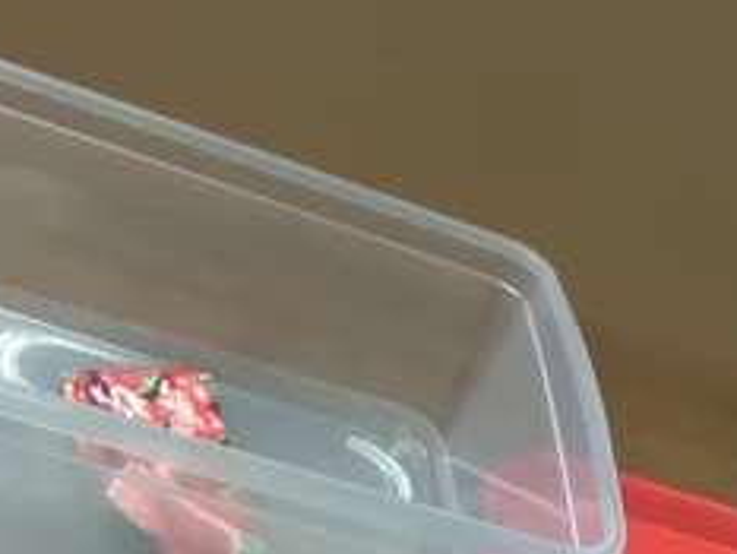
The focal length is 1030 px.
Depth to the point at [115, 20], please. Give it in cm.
approximately 57.2 cm
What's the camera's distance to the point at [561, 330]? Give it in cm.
approximately 33.7 cm
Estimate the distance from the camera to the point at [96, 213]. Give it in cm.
approximately 39.4 cm
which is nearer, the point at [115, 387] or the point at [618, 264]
the point at [115, 387]
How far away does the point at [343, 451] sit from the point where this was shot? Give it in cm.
approximately 41.3 cm
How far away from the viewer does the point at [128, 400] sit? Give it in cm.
approximately 37.9 cm
